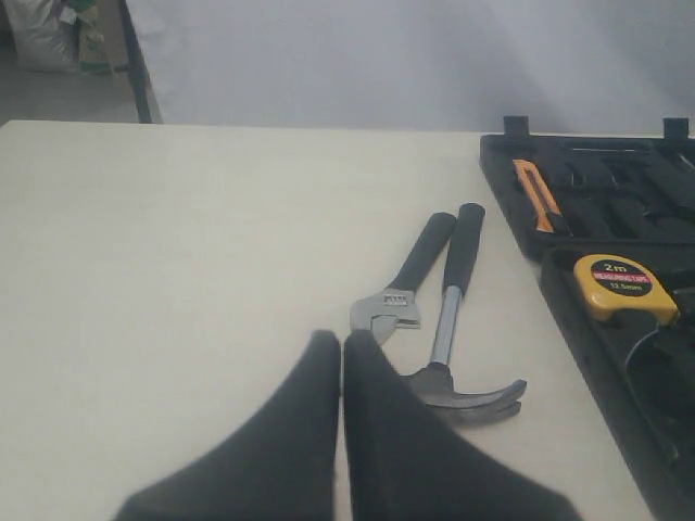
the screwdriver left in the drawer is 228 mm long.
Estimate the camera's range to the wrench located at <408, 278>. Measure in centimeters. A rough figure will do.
Approx. 40 cm.
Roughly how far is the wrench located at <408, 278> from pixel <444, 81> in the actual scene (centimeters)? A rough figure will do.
Approx. 35 cm.
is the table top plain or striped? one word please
plain
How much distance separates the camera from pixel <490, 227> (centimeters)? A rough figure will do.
Approx. 46 cm.
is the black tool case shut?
no, it's open
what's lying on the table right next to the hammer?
an adjustable wrench is lying next to the hammer.
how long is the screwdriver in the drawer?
228 mm
